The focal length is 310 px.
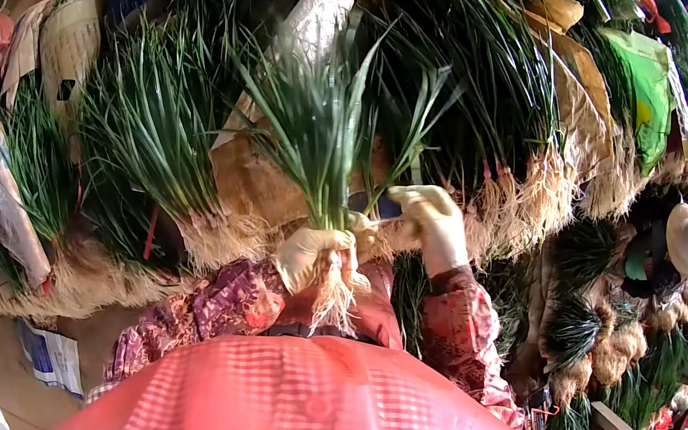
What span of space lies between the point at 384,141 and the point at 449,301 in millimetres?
319

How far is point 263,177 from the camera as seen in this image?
49.6cm

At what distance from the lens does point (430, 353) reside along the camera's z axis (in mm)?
371

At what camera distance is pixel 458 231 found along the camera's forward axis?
38.0cm

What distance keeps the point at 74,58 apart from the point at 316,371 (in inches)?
34.95

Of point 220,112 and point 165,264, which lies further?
point 165,264

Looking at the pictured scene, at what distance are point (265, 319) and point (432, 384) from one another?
0.206 metres

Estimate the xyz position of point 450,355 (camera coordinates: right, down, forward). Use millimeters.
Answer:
(136, 167, 335)

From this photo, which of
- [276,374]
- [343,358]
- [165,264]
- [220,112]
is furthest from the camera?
[165,264]

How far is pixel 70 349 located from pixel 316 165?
199.8cm

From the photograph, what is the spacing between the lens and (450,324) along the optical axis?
34.0 centimetres

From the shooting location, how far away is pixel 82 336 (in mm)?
1192

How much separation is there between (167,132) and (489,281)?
1255 mm

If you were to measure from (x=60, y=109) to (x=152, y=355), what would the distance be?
0.705 metres

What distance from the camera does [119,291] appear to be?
70.0cm

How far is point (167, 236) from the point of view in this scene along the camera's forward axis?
54.4 centimetres

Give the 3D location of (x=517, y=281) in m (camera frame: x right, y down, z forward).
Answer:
(0.855, 0.294, 1.302)

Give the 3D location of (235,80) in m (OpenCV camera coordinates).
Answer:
(-0.180, -0.240, 0.475)

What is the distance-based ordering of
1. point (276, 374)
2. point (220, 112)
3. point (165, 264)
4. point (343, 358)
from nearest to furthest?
point (276, 374)
point (343, 358)
point (220, 112)
point (165, 264)

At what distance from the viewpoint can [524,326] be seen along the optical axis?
1.319 m

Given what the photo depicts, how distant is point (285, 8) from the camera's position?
0.518 meters

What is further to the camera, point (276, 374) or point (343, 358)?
point (343, 358)
